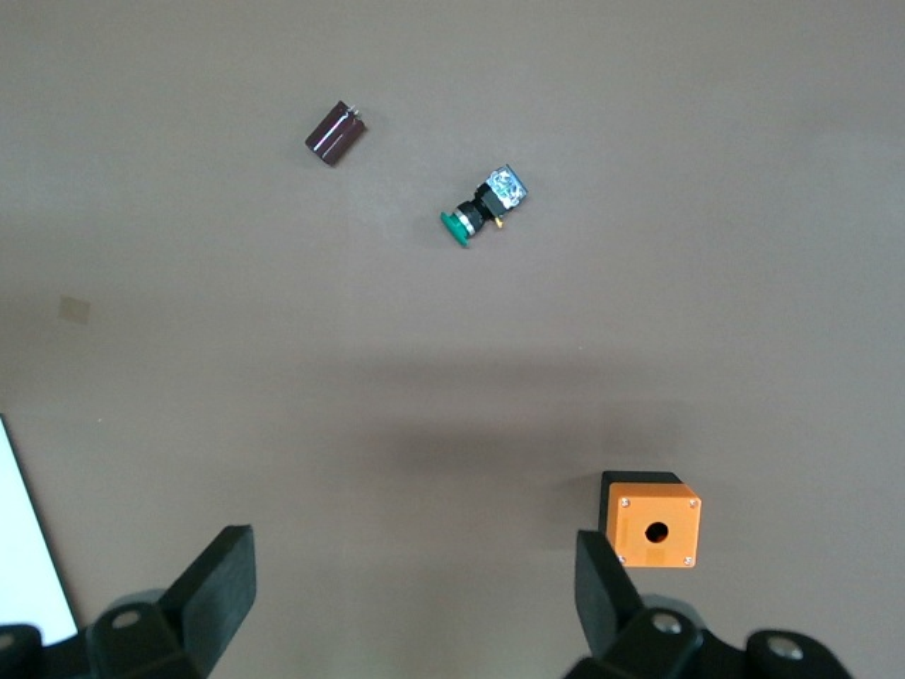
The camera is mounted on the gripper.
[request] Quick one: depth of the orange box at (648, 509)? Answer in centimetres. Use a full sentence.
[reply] The range from the camera to the orange box at (648, 509) is 51.1 centimetres.
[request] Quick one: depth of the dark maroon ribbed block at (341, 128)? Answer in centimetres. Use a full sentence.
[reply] The range from the camera to the dark maroon ribbed block at (341, 128) is 49.6 centimetres.
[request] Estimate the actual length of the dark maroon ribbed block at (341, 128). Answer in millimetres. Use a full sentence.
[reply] The longest side of the dark maroon ribbed block at (341, 128) is approximately 52 millimetres.
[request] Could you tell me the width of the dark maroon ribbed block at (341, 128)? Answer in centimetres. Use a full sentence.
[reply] The width of the dark maroon ribbed block at (341, 128) is 3.2 centimetres.
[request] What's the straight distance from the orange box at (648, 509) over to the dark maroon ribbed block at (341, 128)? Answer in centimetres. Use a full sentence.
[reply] Measured point to point, the orange box at (648, 509) and the dark maroon ribbed block at (341, 128) are 45.3 centimetres apart.
